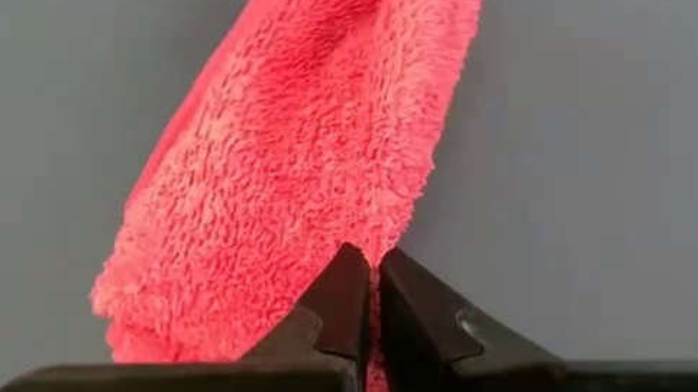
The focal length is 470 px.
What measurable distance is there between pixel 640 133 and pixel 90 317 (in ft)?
0.642

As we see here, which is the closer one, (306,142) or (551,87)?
(306,142)

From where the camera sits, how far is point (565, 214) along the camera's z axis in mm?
161

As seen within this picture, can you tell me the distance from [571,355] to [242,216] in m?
0.109

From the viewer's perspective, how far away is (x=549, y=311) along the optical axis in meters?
0.150

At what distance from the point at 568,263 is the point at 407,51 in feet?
0.302

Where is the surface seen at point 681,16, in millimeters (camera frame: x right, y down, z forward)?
(136, -74, 196)

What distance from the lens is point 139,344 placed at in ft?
0.354

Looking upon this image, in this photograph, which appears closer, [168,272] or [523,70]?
[168,272]

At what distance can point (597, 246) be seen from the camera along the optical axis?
0.159 meters

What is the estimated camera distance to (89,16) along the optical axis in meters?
0.163

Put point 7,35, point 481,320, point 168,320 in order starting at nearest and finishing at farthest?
point 481,320
point 168,320
point 7,35

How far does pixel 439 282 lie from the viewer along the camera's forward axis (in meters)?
0.085

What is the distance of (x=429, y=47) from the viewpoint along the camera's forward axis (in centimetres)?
11.2

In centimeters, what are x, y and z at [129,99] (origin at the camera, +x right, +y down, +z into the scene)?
(-7.5, -3.3, 15.5)

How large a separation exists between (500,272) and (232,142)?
3.68 inches

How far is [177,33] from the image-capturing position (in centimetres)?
16.5

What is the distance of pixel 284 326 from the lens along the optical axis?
0.067 m

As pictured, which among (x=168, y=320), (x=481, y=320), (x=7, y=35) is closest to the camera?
(x=481, y=320)

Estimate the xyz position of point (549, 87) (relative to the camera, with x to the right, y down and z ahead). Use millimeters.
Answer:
(74, -41, 177)

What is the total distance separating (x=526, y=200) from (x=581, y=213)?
0.064ft

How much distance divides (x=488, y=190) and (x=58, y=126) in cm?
14.5

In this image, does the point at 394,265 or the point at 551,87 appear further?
the point at 551,87
